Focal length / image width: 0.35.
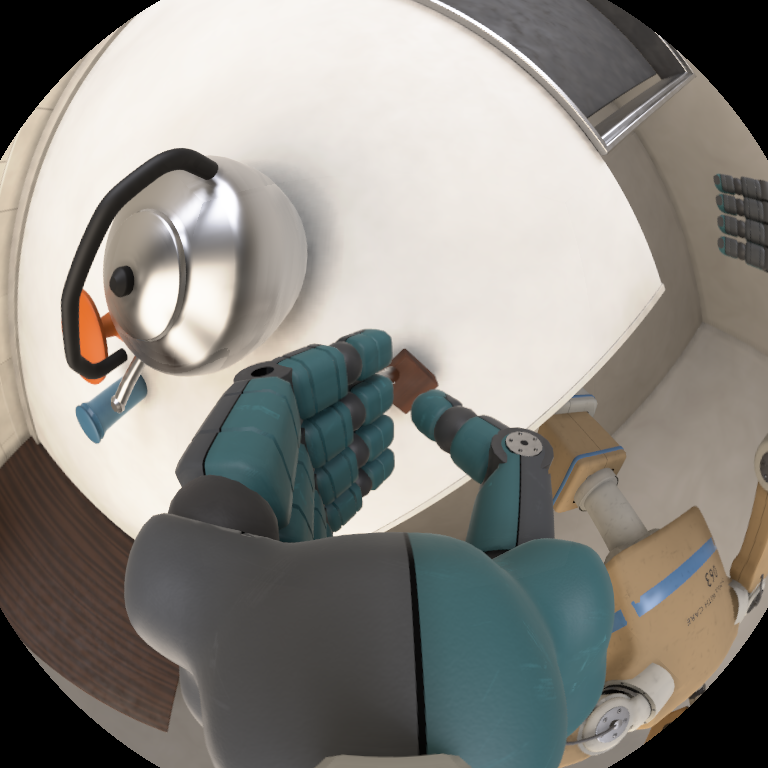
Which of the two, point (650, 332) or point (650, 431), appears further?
point (650, 431)

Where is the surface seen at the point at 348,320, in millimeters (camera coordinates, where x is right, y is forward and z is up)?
(-44, 323, 78)

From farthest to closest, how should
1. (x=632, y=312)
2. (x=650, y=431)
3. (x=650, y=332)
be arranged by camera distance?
(x=650, y=431) > (x=650, y=332) > (x=632, y=312)

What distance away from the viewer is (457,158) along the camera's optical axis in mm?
228

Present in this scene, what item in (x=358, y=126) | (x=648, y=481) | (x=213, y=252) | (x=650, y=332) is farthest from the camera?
(x=650, y=332)

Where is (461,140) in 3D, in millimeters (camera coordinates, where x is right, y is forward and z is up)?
(92, 216, 290)

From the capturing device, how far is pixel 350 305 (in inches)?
12.38

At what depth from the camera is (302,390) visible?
0.101 m

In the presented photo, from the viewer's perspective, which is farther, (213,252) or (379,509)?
(379,509)

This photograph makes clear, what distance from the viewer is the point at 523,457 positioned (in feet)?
0.330

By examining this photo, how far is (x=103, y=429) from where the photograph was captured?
0.824 ft

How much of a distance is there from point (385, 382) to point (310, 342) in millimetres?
210

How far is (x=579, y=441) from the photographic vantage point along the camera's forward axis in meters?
0.530

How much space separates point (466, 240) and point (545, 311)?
0.147m

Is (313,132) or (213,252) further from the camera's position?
(313,132)

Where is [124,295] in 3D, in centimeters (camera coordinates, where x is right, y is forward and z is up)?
(-17.9, 11.5, 6.1)

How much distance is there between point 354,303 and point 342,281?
0.031 meters

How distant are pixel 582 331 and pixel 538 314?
0.092 meters

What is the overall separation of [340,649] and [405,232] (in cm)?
32.8

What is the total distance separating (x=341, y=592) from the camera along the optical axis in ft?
0.074

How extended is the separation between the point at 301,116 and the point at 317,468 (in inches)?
14.98

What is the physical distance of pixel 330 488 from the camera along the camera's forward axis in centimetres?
13.0

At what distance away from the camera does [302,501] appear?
81 mm
